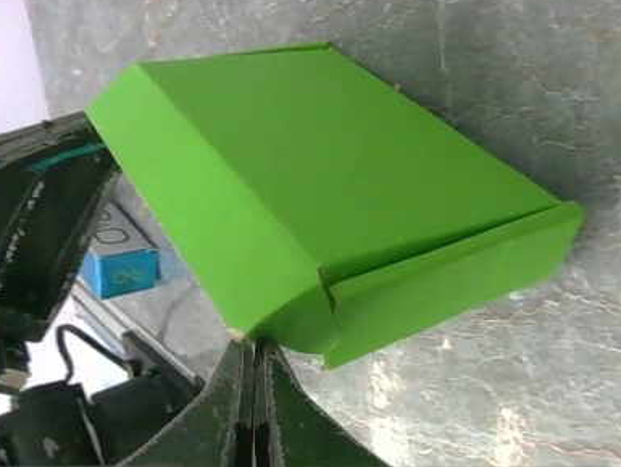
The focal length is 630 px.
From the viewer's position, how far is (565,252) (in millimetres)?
185

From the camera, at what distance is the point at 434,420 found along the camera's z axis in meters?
0.259

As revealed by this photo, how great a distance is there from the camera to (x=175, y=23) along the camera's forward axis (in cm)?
35.9

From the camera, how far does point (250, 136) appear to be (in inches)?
7.02

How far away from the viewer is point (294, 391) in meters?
0.108

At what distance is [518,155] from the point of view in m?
0.197

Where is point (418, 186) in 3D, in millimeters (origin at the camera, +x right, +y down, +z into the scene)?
(28, -12, 171)

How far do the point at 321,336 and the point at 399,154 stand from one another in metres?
0.066

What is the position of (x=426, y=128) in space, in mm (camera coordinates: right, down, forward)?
(36, -33, 203)

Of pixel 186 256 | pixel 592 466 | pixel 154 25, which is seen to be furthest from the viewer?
pixel 154 25

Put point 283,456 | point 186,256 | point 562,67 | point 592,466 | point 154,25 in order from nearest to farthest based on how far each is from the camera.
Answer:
point 283,456
point 186,256
point 562,67
point 592,466
point 154,25

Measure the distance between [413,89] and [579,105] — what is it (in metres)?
0.062

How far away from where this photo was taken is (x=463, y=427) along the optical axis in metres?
0.245

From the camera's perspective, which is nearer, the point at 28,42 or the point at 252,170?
the point at 252,170

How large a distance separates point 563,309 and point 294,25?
0.515ft

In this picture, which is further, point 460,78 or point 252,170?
point 460,78

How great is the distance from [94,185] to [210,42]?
142 mm

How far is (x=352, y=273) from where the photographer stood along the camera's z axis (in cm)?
13.9

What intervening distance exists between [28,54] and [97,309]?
287 millimetres

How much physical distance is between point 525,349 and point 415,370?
6.0cm

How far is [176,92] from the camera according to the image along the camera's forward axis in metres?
0.192

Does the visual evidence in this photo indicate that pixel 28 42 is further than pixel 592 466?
Yes

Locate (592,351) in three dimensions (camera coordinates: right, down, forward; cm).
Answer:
(8.4, 3.5, 19.2)
